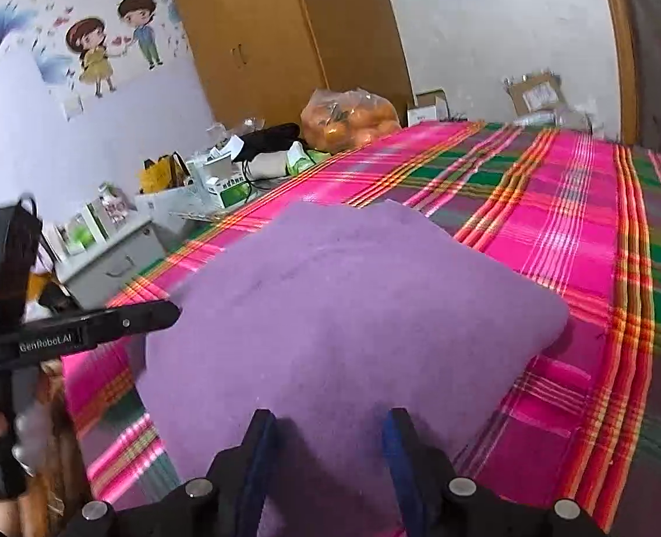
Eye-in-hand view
Query: If I'm looking through this camera, how far away is point (555, 423)? Answer in cm. Answer in JSON.
Result: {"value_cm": 12.2}
Query: If I'm looking through this camera, how far away is point (488, 55)? Answer in cm. Answer in JSON.
Result: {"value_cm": 119.7}
Query: If I'm looking through this camera, how far away is point (190, 82)? Answer in cm. Answer in JSON.
Result: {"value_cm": 157.6}
